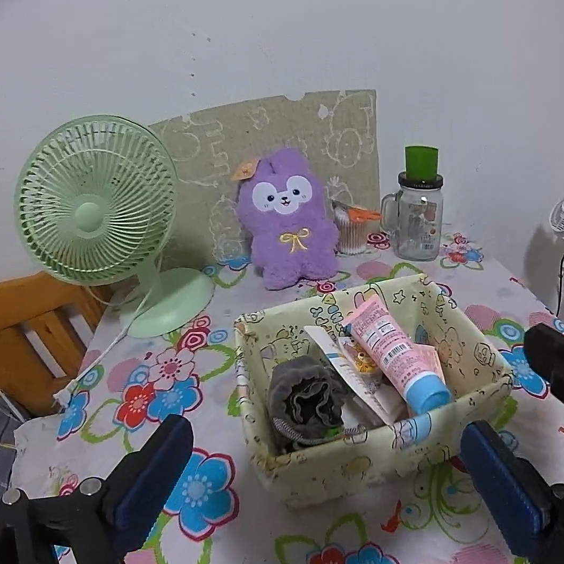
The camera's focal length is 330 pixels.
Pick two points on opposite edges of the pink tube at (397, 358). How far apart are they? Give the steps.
Physical size ~ 3.0 cm
Edges: (382, 370), (414, 346)
Apparent size = sqrt((414 - 382)**2 + (370 - 346)**2) = 40 px
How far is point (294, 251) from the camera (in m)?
0.470
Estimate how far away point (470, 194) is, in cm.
62.0
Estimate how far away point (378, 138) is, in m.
0.517
